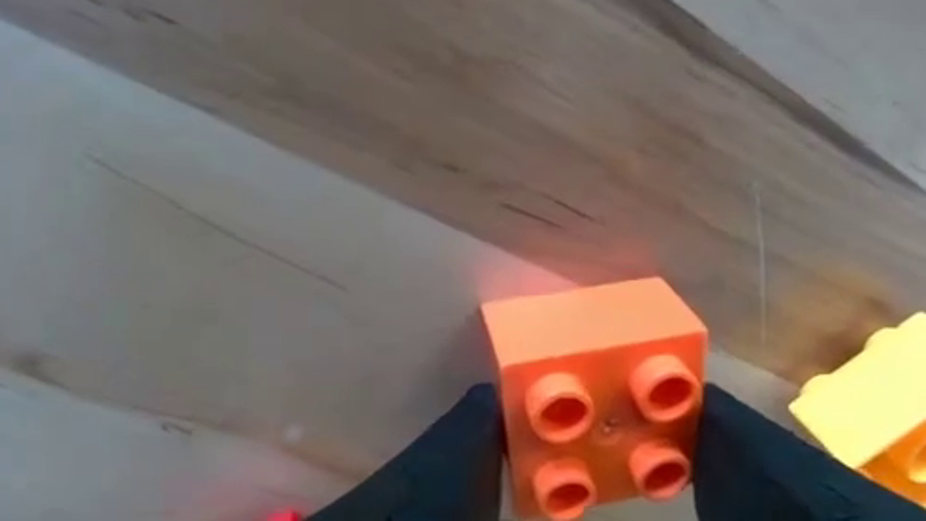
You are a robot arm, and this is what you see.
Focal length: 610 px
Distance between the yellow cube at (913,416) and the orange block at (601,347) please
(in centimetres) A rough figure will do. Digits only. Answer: 6
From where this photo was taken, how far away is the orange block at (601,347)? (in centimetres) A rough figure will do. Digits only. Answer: 9
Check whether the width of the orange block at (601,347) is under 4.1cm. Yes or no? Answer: yes
